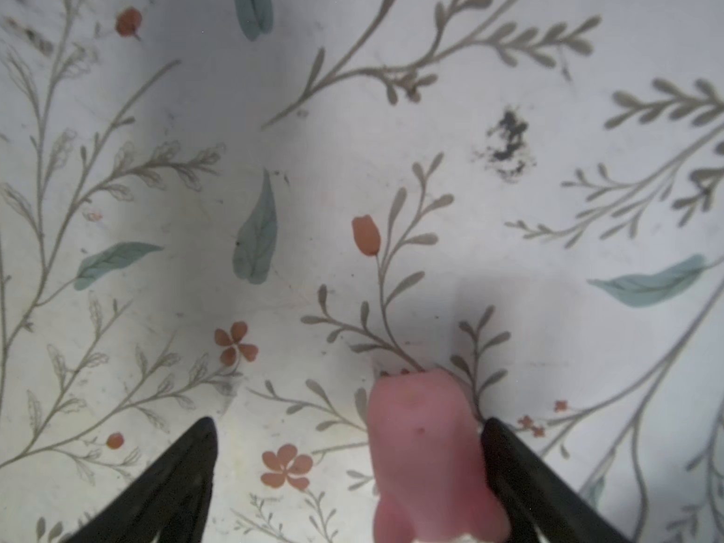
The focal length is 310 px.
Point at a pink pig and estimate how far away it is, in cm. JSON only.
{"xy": [438, 503], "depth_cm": 7.6}
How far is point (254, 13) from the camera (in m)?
0.082
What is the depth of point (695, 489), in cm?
9.8
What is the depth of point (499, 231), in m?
0.087
